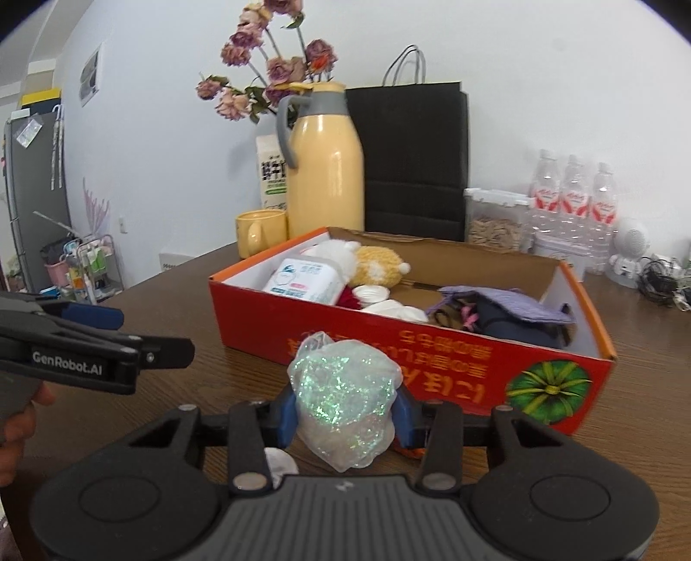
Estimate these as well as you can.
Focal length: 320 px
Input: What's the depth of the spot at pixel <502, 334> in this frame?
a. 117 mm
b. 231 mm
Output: b
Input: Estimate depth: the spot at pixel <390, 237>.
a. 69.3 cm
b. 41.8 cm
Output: b
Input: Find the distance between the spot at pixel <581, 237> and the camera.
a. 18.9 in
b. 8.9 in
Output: a
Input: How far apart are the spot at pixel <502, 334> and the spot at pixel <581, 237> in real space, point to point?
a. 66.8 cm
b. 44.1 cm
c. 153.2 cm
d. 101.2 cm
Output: b
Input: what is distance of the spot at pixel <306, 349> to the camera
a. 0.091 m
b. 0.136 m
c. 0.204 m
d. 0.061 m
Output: b
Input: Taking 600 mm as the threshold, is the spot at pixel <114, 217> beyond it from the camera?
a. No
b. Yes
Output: b
